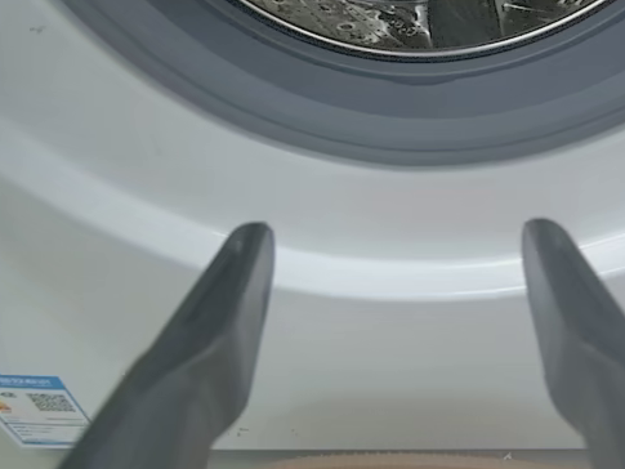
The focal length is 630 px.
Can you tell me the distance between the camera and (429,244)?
34.2 cm

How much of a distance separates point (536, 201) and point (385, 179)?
79mm

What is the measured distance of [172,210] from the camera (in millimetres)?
344

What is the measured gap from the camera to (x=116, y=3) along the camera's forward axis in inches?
10.29

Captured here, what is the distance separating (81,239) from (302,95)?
13.7 centimetres

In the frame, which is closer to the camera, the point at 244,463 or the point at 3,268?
the point at 3,268

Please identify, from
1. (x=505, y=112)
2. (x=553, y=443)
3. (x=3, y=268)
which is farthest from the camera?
(x=553, y=443)

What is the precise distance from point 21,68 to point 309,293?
173 millimetres

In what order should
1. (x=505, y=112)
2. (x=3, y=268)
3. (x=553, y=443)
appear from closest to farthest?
(x=505, y=112) → (x=3, y=268) → (x=553, y=443)

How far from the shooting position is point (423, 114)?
293 mm

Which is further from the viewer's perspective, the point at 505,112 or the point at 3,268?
the point at 3,268

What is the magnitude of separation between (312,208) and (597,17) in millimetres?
177

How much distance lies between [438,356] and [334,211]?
4.82 inches

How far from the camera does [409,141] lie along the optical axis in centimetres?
29.6

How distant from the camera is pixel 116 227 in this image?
1.094 ft

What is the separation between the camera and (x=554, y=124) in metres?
0.28

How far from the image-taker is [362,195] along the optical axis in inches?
12.77

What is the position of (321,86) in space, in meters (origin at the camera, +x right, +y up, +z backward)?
(0.004, 0.070, -0.302)

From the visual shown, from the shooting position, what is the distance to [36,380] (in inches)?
17.85

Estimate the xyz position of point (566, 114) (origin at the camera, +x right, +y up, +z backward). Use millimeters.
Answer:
(113, 54, -271)

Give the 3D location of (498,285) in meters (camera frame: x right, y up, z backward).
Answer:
(0.101, -0.028, -0.340)

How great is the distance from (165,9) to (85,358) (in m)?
0.24
